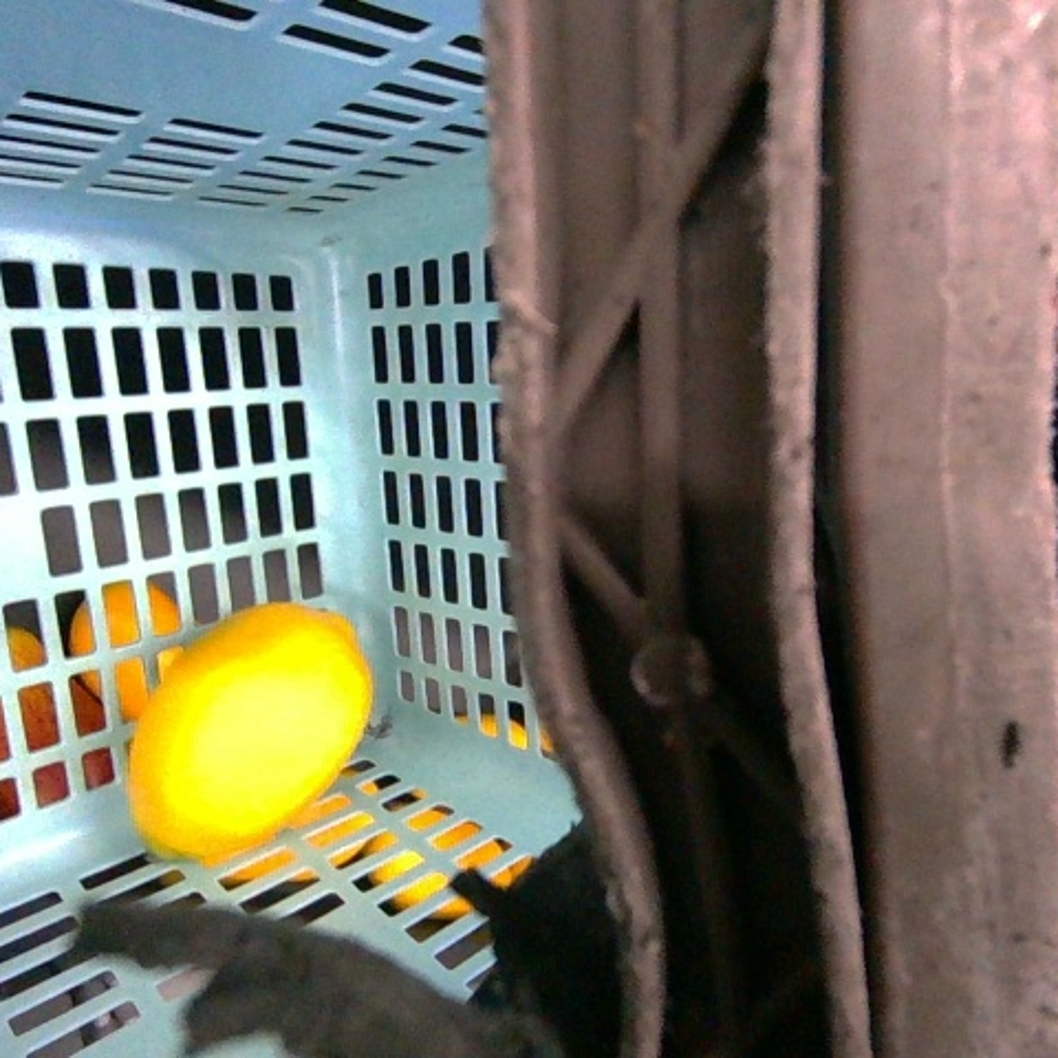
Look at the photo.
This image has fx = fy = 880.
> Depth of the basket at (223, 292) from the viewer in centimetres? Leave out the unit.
30.2
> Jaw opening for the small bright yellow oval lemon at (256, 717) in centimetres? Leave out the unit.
9.0
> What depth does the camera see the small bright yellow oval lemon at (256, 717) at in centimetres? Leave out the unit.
29.2
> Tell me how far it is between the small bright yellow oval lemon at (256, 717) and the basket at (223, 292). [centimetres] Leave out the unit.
14.6
